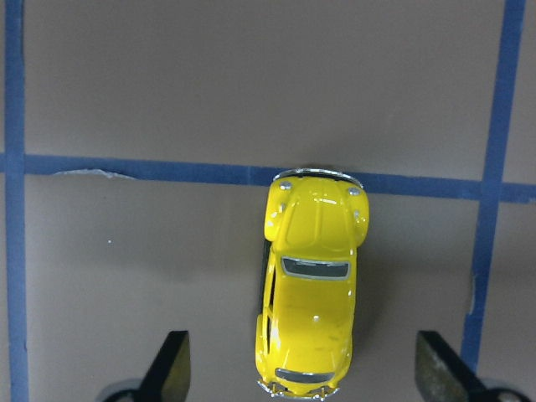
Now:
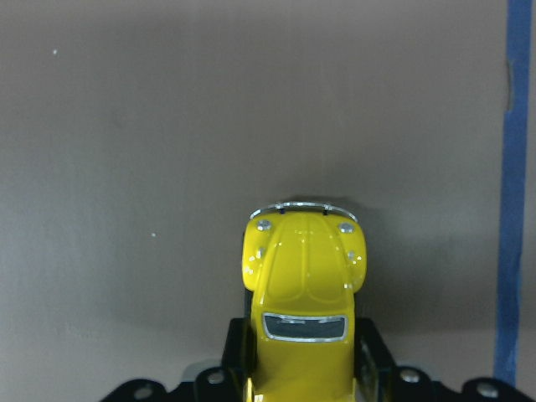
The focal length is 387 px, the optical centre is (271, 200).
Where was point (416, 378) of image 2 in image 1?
on the gripper
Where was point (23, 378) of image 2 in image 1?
out of view
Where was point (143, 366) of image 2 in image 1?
out of view
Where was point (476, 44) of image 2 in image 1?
[450, 257]
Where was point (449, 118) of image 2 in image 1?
[423, 311]
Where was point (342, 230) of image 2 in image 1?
moved
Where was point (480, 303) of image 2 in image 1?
out of view
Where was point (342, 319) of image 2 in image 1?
moved
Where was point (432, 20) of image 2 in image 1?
[417, 236]
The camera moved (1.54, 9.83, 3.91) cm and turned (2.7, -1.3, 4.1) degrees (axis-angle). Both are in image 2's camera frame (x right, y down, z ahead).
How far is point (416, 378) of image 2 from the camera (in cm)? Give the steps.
Same point in image 1: it moves with the camera, so can't triangulate
Depth ~ 11.0 cm
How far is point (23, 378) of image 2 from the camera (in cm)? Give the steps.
Same point in image 1: out of view, so can't triangulate
Depth ~ 17.6 cm
